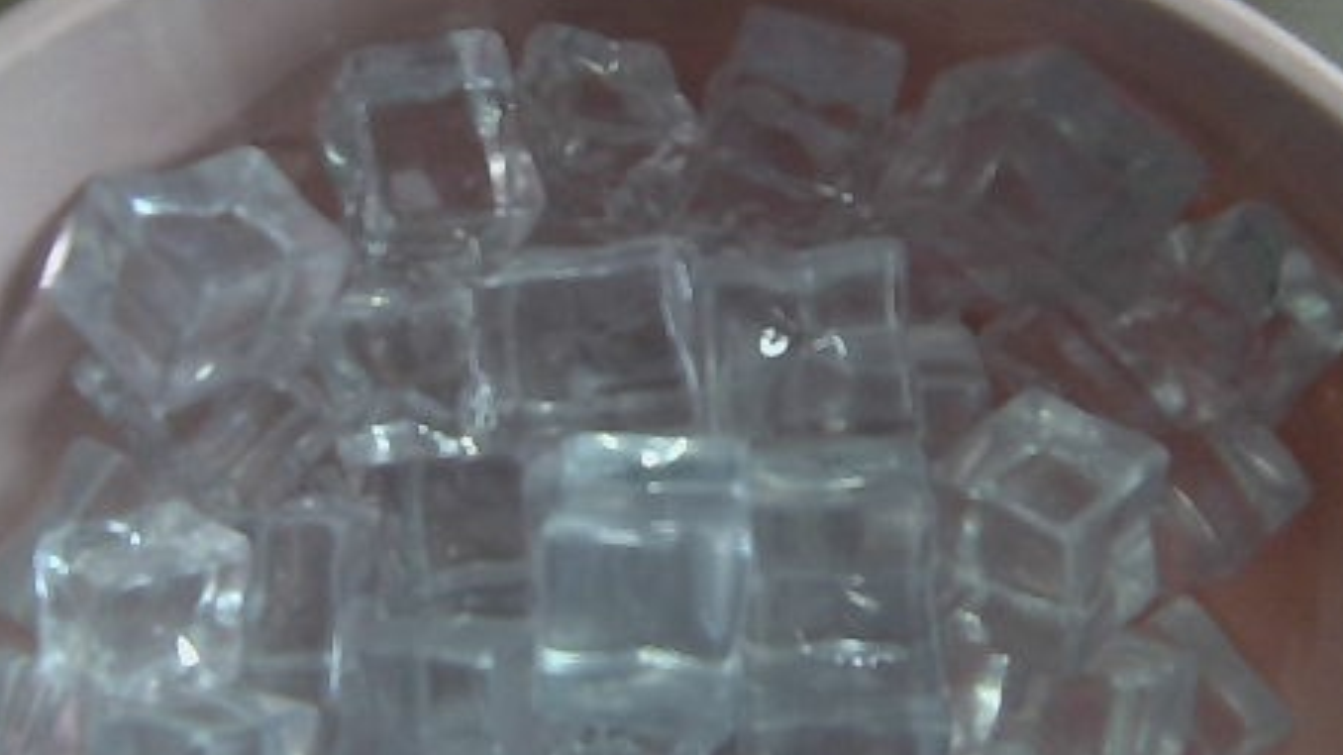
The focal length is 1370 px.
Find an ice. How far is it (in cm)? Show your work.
Position in the image: (194, 271)
Endpoints: (102, 178), (292, 367)
Apparent size = sqrt((292 - 102)^2 + (367 - 178)^2) = 268 px
Physical size: about 3.0 cm
Distance = focal length * physical size / apparent size = 1370 * 3.0 / 268 = 15.3 cm
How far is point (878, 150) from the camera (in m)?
0.159
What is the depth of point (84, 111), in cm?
13.3
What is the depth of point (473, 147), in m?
0.162
